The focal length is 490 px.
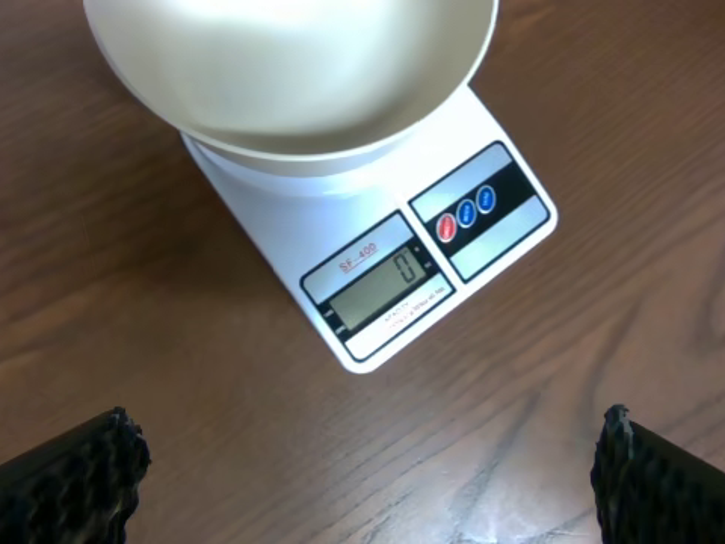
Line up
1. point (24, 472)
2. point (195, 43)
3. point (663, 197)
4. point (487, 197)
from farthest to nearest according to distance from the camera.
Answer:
point (663, 197) > point (487, 197) > point (195, 43) > point (24, 472)

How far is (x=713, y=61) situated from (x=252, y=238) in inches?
12.98

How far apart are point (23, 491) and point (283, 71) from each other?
23.0 centimetres

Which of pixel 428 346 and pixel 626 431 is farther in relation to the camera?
pixel 428 346

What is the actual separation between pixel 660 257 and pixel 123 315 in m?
0.317

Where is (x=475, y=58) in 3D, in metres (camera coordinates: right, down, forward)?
(0.045, -0.085, 0.194)

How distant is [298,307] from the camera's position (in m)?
0.274

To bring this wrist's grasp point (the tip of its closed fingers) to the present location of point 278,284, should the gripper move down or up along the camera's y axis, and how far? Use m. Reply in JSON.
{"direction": "up", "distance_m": 0.027}

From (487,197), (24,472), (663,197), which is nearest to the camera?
(24,472)

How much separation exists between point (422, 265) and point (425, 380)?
64mm

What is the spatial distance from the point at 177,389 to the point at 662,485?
0.237 meters

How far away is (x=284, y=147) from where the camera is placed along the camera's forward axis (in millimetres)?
243

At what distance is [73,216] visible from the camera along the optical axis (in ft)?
0.898

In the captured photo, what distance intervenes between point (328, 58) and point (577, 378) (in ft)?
0.740

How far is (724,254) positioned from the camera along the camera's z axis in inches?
11.85

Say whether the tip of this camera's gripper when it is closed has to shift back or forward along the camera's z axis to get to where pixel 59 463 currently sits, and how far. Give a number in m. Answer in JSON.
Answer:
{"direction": "back", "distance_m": 0.020}

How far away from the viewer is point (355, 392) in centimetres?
26.8

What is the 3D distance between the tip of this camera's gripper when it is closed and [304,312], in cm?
16.4

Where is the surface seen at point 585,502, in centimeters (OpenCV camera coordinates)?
(12.4, 12.8, 26.7)

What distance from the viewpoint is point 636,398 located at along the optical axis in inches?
11.03

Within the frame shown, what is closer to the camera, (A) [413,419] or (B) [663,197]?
(A) [413,419]

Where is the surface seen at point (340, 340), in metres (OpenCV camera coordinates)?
(-0.011, 0.036, 0.257)

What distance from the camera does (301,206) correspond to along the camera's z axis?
0.859 feet

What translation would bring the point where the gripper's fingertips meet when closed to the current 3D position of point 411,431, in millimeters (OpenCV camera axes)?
(26, 53, 172)

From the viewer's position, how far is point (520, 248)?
0.905ft

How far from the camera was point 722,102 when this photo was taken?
321 millimetres

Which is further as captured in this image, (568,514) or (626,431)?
(568,514)
